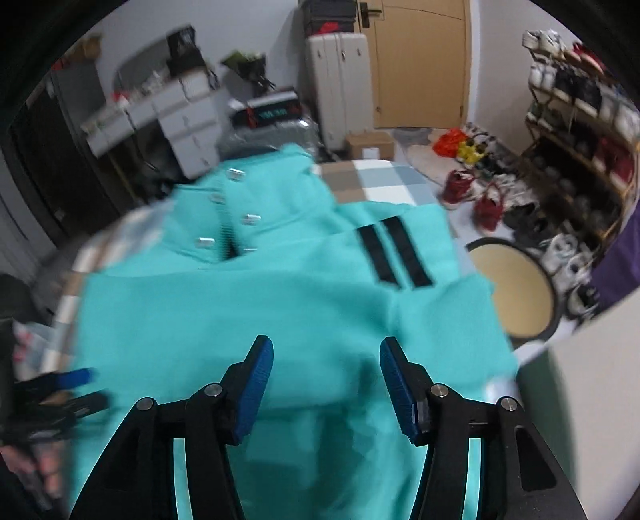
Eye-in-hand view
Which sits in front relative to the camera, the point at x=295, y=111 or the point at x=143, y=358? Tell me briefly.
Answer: The point at x=143, y=358 is nearer the lens.
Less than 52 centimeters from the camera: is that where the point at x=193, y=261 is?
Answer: yes
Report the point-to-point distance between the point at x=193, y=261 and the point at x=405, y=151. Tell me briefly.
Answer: Just about 136.6 centimeters.
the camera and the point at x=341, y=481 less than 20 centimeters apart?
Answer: yes
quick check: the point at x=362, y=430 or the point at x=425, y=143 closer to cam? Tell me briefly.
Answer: Should be the point at x=362, y=430.
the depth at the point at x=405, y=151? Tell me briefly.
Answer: 124.6 centimeters.
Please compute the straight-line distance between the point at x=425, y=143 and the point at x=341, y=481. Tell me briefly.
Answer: They're about 166.9 centimeters apart.
